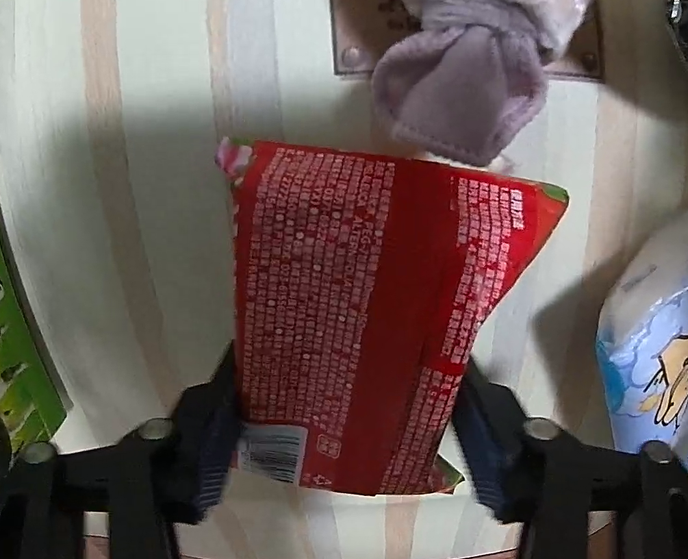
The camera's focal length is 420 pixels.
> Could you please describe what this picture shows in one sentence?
A red packet covered in small pale print lies between the black jaws of a gripper, with a soft purple fabric item above it and other items partly visible at the sides.
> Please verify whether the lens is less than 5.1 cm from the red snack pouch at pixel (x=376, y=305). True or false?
false
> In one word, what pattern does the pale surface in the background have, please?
Stripes
